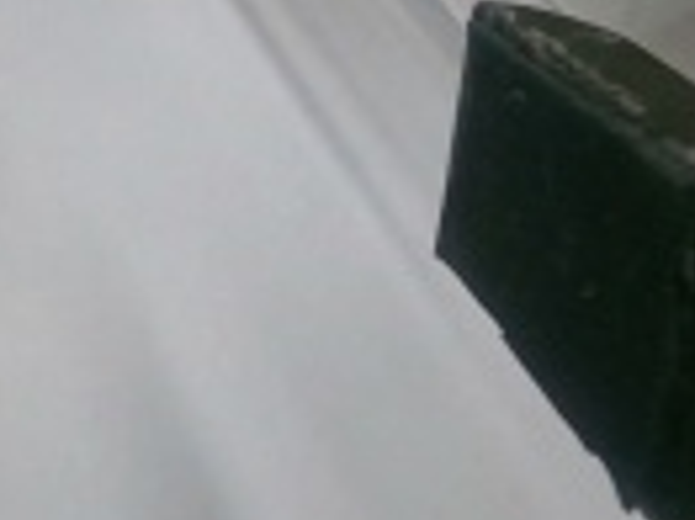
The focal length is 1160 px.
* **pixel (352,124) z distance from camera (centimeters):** 23.3
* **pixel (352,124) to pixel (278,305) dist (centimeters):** 4.4
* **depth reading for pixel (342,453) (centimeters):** 19.5
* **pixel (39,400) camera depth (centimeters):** 19.8
